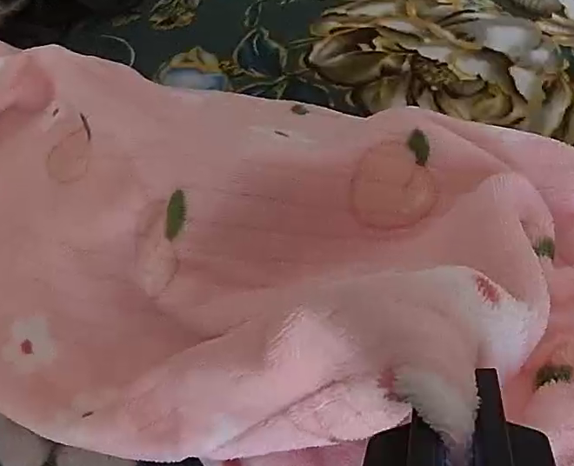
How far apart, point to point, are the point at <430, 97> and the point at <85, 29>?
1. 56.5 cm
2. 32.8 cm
2
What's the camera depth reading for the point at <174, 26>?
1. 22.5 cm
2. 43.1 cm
2
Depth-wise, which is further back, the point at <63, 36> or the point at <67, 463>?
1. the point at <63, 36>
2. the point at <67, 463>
1
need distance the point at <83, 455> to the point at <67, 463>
1.2 cm
